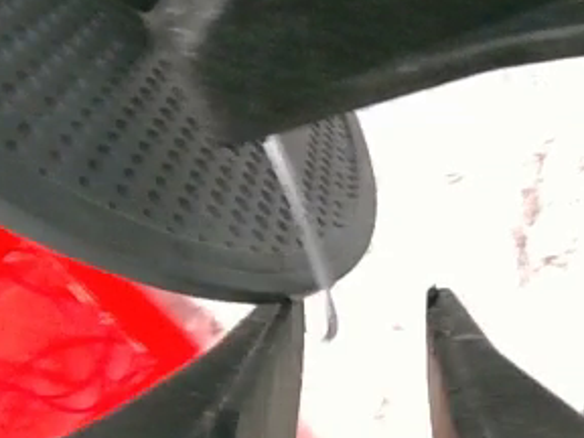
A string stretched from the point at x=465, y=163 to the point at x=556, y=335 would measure one hundred eight millimetres.
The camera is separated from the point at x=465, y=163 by four hundred thirty millimetres.
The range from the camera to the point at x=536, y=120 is four hundred twenty-five millimetres.
